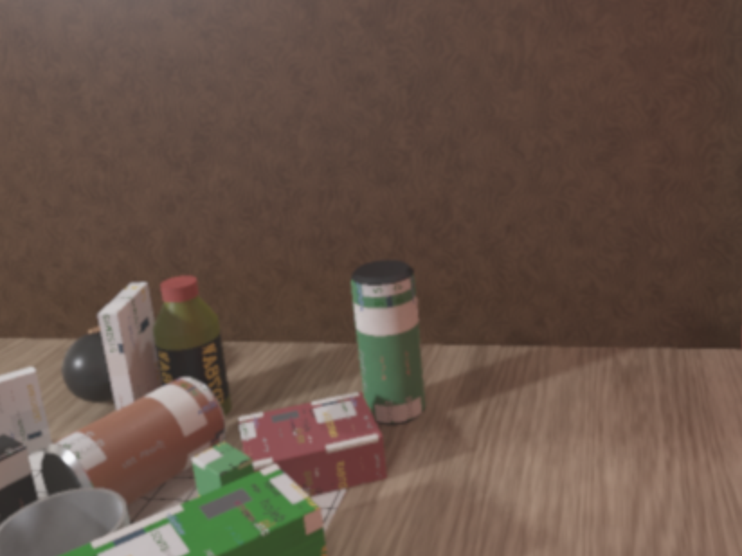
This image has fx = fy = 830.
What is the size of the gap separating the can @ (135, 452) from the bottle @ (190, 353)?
1.8 cm.
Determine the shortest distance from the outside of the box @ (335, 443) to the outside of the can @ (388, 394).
1.1 cm.
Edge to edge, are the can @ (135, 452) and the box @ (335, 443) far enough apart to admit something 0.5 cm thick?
Yes.
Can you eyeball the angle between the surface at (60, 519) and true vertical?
1°.
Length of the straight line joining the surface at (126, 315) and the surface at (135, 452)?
13.0 cm.
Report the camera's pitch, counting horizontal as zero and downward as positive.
20°.
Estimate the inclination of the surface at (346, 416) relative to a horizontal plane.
0°.
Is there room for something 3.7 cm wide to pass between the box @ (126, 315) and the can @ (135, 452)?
No.
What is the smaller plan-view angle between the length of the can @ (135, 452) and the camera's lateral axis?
50°.
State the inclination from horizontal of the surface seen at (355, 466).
90°.
